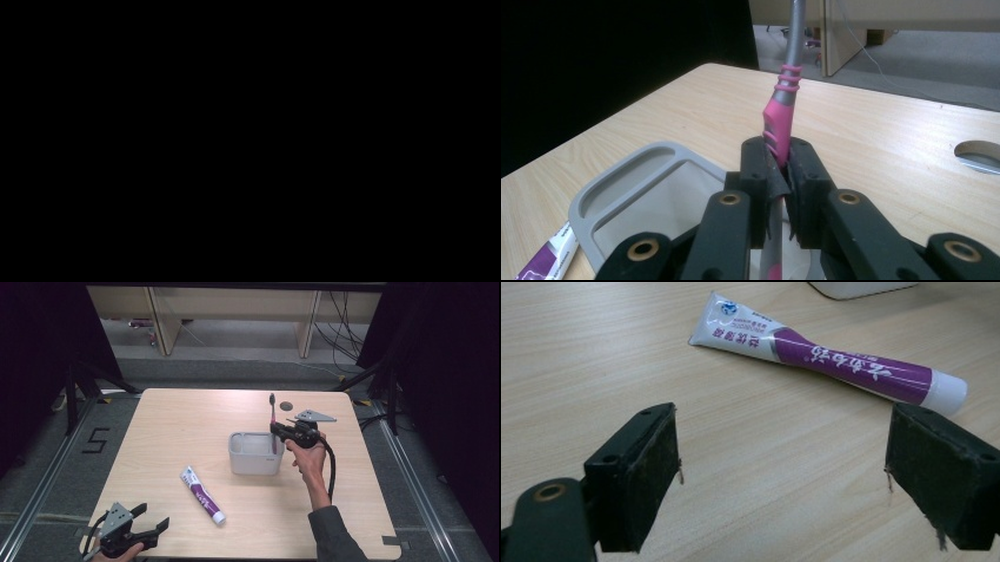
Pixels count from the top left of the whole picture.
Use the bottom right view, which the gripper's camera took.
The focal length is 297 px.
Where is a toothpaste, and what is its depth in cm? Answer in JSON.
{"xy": [826, 360], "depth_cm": 20.1}
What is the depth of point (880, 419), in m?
0.20
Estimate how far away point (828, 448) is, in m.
0.18
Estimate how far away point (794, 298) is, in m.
0.30
